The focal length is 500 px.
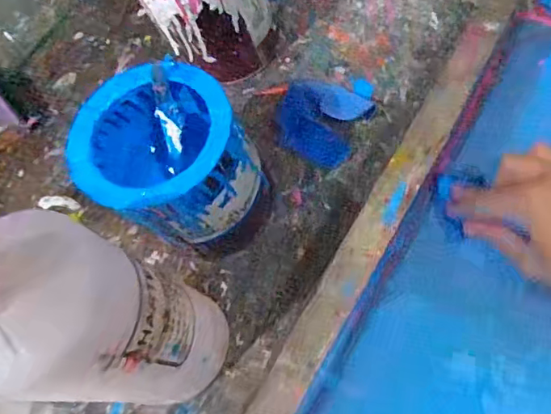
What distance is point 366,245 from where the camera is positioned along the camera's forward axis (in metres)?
0.37

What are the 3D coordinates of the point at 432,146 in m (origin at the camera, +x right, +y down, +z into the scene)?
(0.127, -0.048, 0.387)

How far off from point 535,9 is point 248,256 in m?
0.37

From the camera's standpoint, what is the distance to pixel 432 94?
1.333 ft

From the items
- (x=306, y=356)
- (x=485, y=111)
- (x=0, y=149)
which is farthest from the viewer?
(x=0, y=149)

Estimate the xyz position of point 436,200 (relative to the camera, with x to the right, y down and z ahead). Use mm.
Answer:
(133, -6, 398)

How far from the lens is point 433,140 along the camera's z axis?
38.9cm

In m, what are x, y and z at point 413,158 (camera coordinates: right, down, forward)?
(0.110, -0.039, 0.385)

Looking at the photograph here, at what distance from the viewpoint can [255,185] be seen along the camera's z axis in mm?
410

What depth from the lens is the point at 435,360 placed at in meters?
0.36

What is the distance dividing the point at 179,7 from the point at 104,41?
18.9 centimetres

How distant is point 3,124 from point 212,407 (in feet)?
1.13

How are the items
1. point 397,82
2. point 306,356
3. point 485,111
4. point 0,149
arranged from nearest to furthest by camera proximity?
1. point 306,356
2. point 485,111
3. point 397,82
4. point 0,149

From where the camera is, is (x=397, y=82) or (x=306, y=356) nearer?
(x=306, y=356)

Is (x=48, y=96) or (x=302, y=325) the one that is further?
(x=48, y=96)

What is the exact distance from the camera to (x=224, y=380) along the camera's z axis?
42.5cm

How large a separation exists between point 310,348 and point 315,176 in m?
0.17

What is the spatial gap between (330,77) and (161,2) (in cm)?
17.6

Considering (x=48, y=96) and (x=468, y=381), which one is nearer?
(x=468, y=381)

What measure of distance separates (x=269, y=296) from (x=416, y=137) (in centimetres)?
18.1

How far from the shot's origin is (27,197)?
0.53 m

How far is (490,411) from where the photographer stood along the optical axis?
353 mm

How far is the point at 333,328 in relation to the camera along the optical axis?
35.1 cm
